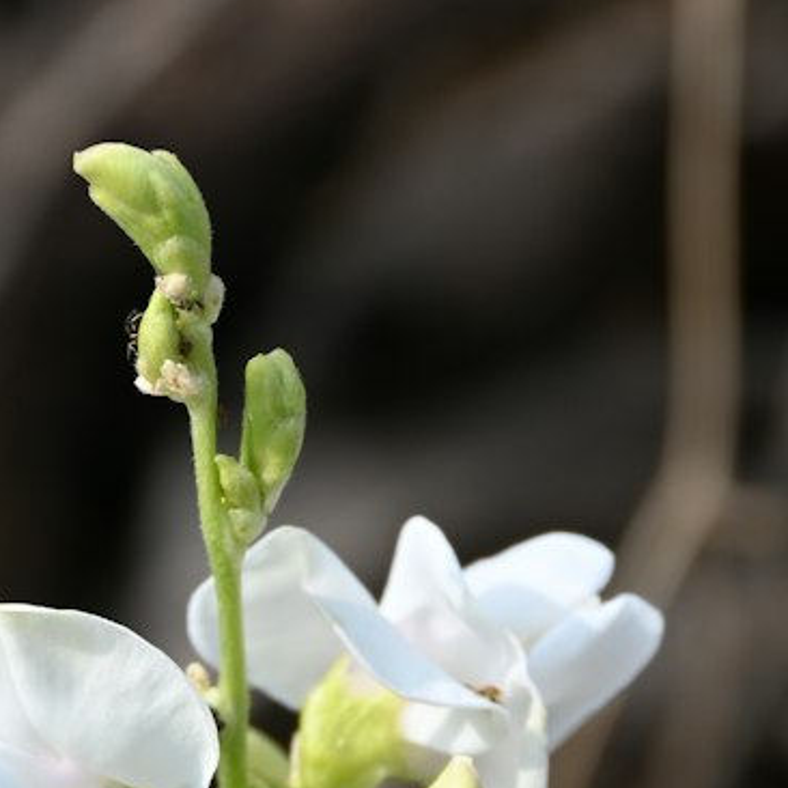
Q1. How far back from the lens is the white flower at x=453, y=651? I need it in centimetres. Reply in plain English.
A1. Around 26.5 centimeters.

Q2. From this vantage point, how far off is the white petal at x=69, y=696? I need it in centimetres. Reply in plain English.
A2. Roughly 24.9 centimeters from the viewpoint.

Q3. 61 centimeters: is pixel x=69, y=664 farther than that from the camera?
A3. Nope

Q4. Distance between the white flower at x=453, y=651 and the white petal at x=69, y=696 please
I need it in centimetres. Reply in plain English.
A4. Around 2.8 centimeters, point to point.

